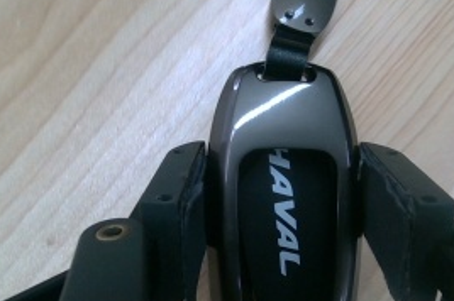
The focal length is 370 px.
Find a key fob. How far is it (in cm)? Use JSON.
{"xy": [282, 234], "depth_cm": 9.0}
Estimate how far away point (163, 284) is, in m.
0.075
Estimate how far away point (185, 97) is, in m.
0.121
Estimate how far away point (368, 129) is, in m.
0.128
